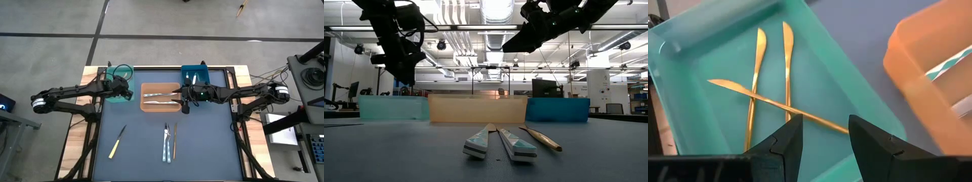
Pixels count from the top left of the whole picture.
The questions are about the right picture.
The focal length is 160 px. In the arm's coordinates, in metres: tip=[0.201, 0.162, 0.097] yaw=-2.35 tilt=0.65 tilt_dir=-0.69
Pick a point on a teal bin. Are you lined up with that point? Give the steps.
Teal bin: at (678, 75)
Going straight down, the gripper lands at: (825, 131)
Offset right in the picture: about -0.196 m
Offset up in the picture: about 0.072 m
Picture right, in the arm's axes = (cos(yaw), sin(yaw)) = (cos(-2.35), sin(-2.35)) = (-0.703, -0.711)
Picture up, in the arm's axes = (-sin(yaw), cos(yaw)) = (0.711, -0.703)
Move = offset right * picture right + offset up * picture up = -0.196 * (-0.703, -0.711) + 0.072 * (0.711, -0.703) = (0.189, 0.089) m
Target = tip + move = (0.201, 0.162) + (0.189, 0.089) = (0.390, 0.251) m
Length of the move = sqrt(0.189^2 + 0.089^2) = 0.209 m
Lined up (within 0.02 m)? 0.209 >= 0.02, so no
